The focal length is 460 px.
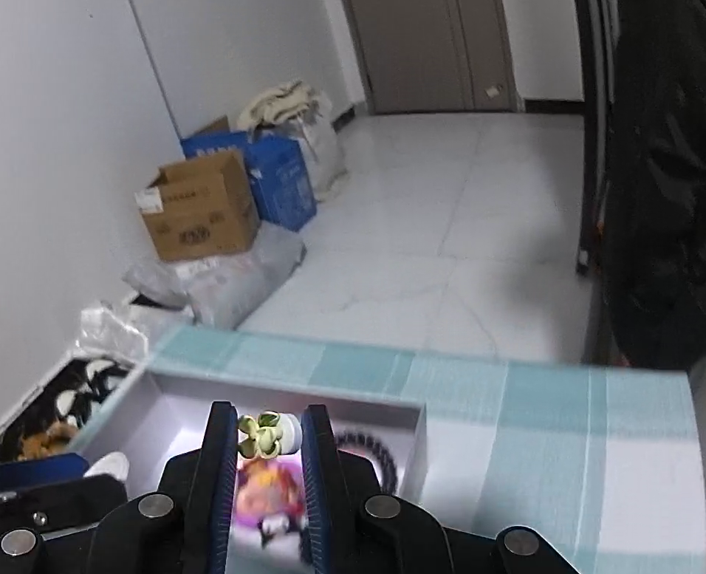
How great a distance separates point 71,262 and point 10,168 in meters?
0.29

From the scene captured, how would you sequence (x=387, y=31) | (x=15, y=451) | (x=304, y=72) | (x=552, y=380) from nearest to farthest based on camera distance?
(x=552, y=380)
(x=15, y=451)
(x=304, y=72)
(x=387, y=31)

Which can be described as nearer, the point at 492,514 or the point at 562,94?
the point at 492,514

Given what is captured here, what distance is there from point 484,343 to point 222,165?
742mm

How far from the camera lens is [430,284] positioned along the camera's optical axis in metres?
1.12

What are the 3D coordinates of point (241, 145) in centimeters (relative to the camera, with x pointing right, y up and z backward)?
(-30.6, 40.4, -121.6)

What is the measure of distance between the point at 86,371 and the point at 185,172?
587 millimetres

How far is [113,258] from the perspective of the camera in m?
1.08

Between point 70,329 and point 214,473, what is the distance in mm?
1115

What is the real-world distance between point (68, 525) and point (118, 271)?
1.12m

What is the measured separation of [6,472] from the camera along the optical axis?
0.14 meters

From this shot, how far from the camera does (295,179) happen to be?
1.39 meters

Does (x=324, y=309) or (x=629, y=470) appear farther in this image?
(x=324, y=309)

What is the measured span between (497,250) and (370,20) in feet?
5.49

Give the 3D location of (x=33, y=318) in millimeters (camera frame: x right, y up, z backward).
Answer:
(-739, -70, -871)

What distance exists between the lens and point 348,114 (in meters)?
2.44

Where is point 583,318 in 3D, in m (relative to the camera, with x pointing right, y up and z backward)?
(0.517, -0.064, -0.922)

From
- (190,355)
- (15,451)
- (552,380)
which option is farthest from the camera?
(15,451)

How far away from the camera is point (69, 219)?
942mm

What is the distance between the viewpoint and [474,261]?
1166 mm

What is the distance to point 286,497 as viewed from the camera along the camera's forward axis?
0.22m

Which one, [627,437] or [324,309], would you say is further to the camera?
[324,309]

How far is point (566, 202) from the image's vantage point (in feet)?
4.42
